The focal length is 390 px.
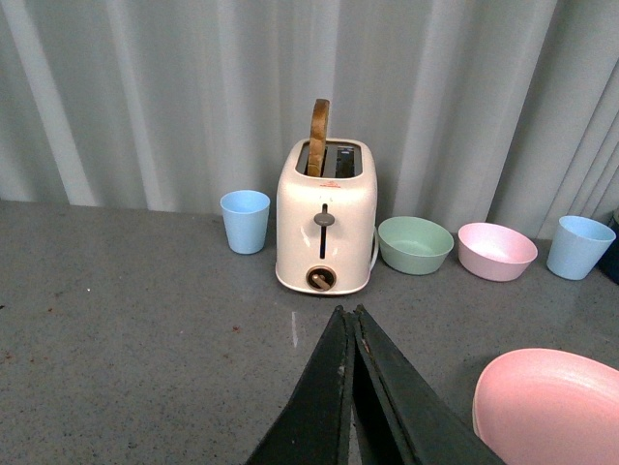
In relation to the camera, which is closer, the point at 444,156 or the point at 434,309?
the point at 434,309

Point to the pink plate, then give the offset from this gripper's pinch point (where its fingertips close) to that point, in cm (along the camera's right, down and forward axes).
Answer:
(550, 407), offset (24.6, 15.7, 30.2)

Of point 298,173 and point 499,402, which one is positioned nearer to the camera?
point 499,402

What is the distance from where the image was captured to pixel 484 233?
0.672 metres

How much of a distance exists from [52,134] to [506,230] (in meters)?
0.817

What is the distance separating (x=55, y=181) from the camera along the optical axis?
0.771 metres

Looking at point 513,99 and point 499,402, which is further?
point 513,99

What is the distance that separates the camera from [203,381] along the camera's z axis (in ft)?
1.385

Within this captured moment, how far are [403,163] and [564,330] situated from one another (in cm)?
34.5

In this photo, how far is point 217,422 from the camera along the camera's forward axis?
38.1 centimetres

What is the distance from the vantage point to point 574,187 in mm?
652

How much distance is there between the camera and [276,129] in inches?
26.41

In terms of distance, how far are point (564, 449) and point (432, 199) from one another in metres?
0.453

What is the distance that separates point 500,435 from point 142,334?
414mm

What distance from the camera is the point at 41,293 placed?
21.30 inches

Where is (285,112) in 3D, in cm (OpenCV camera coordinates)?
(-4.0, -21.2, 65.3)

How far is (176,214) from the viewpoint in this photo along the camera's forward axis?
2.507 ft

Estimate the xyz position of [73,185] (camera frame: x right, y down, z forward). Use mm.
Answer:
(-462, -103, 749)
